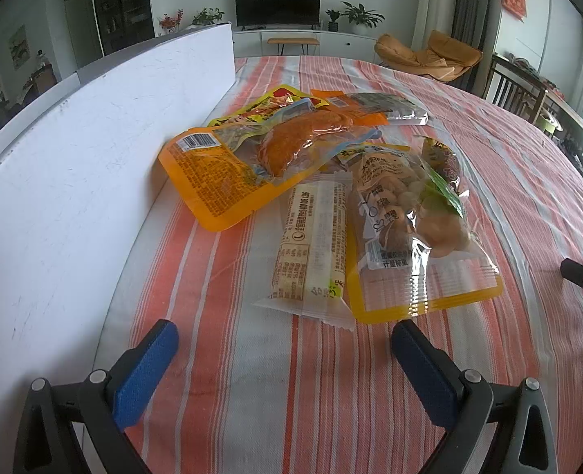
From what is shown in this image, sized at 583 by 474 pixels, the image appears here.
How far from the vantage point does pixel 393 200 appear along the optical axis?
4.95 inches

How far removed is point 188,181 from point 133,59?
8.9 centimetres

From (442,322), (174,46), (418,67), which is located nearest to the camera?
(442,322)

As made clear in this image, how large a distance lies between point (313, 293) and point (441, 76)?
1870 millimetres

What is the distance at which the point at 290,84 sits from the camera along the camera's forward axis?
0.313 m

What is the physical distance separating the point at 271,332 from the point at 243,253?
4.6 cm

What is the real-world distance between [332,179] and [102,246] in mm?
140

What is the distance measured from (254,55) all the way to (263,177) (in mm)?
2655

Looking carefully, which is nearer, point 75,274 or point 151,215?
point 75,274

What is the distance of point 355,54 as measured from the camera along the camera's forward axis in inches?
78.03

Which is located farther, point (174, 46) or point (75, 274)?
point (174, 46)

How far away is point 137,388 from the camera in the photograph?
0.061m

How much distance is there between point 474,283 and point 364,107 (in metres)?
0.209

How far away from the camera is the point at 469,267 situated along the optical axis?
0.108 metres

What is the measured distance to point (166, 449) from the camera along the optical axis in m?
0.069

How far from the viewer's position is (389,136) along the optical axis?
222 mm

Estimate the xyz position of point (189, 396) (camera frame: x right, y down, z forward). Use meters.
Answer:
(-0.044, 0.069, 0.087)

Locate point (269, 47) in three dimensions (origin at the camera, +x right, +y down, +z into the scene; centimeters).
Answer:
(-19.8, -189.6, 198.9)

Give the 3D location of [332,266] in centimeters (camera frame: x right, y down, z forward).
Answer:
(1.8, 1.3, 11.0)

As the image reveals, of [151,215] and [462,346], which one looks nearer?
[462,346]

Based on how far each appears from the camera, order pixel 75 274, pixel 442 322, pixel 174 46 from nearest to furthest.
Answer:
pixel 75 274, pixel 442 322, pixel 174 46

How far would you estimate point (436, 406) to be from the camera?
2.31 inches

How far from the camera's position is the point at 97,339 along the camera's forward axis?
0.311 feet
